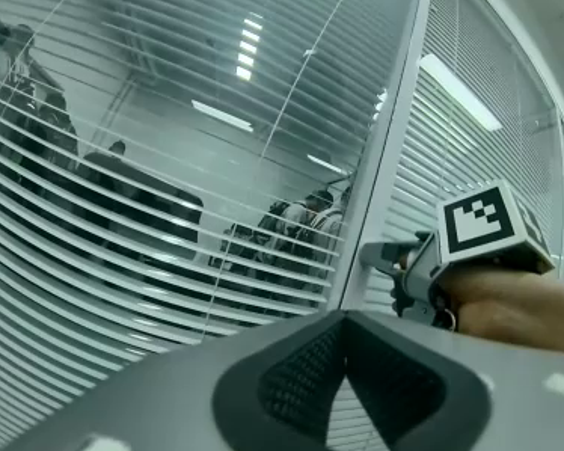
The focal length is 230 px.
[request] How far does the camera sit from point (383, 383)? Tell me briefly.
[reply] Estimated at 2.9 inches.
[request] Can you tell me which is farther away, point (269, 263) or point (511, 169)? Answer in a sentence.
[reply] Point (511, 169) is farther.
[request] how far apart point (242, 142) and point (264, 150)
Tell me briefly.
[reply] About 1.2 inches.
[request] Please tell me the depth of point (478, 59) as seen from the camera. Tell me briefly.
[reply] 16.0 inches, roughly.
[request] Does the gap between the lens and point (150, 83) exceed 7 inches? (yes/no)
[reply] yes
